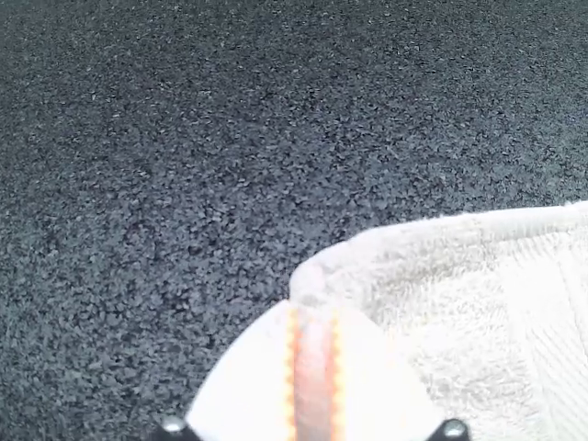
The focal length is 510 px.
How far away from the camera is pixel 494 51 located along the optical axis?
0.587ft

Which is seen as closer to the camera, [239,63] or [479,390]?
[479,390]

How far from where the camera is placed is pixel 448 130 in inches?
6.12

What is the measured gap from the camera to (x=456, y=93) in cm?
16.5

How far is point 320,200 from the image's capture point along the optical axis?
14.0 centimetres

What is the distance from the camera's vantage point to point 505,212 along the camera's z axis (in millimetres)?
135

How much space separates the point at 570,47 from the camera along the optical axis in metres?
0.187

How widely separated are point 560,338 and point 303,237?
74 mm

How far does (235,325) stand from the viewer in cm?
12.2

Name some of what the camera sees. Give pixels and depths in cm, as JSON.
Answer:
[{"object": "towel", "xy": [458, 303], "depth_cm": 11.9}]

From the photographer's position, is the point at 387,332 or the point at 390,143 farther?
the point at 390,143

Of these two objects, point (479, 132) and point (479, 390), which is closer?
point (479, 390)

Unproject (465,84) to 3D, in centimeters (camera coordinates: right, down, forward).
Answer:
(5.2, -5.1, 16.7)

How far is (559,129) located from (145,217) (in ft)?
0.462

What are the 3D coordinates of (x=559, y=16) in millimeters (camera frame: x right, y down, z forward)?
(117, -104, 200)

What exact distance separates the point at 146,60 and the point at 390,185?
10.4 cm

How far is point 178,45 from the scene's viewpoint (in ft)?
0.575

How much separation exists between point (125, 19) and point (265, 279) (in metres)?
0.138
